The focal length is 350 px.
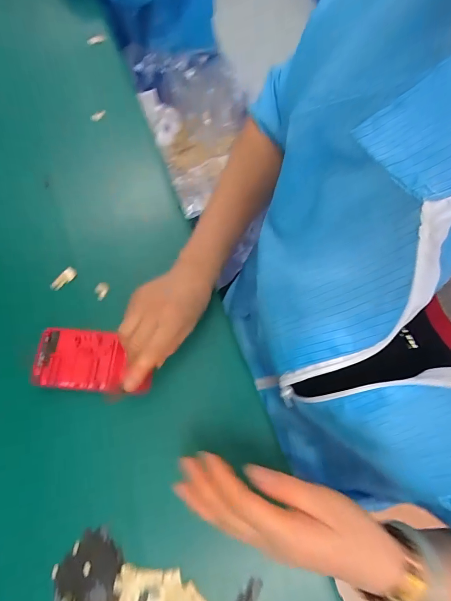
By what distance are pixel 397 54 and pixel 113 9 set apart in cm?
71.8

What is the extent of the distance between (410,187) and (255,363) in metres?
0.285

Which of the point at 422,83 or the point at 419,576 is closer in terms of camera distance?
the point at 422,83

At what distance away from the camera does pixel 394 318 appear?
208 mm

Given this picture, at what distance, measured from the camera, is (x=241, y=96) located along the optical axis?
752 millimetres

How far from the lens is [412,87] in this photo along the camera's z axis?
196 millimetres

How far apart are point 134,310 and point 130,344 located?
3.7cm

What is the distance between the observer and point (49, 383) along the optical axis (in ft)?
1.197

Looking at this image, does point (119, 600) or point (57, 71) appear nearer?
point (119, 600)

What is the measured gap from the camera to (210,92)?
775mm

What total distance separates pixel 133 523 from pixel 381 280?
1.011 feet

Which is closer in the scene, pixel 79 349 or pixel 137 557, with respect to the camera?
pixel 137 557

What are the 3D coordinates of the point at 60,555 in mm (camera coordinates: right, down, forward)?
(-149, 230, 320)

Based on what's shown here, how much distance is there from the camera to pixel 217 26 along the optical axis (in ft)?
3.017

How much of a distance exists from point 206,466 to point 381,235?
7.81 inches

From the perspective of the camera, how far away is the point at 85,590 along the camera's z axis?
0.309 m

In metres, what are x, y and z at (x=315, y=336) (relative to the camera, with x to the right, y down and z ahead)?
(0.062, 0.025, 0.244)

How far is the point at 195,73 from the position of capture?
796 millimetres

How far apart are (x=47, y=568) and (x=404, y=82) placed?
459 mm

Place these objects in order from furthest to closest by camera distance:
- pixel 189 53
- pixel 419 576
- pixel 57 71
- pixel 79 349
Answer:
pixel 189 53 > pixel 57 71 > pixel 79 349 > pixel 419 576

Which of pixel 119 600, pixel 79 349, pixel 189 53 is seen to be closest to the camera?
pixel 119 600

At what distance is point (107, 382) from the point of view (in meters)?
0.373

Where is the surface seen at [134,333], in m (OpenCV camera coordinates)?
(-0.089, 0.033, 0.348)
